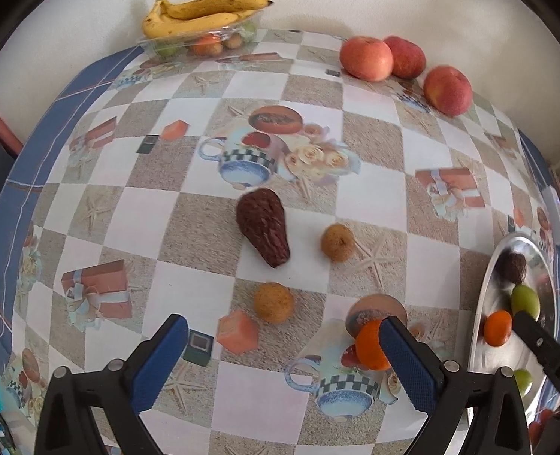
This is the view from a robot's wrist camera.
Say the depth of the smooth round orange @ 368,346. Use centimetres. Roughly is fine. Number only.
12

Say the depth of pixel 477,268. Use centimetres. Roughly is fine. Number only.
17

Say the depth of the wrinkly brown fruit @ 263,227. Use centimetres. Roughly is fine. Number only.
15

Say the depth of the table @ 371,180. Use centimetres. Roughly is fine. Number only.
19

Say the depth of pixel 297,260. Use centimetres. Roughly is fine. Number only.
17

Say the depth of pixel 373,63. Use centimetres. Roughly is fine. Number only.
22

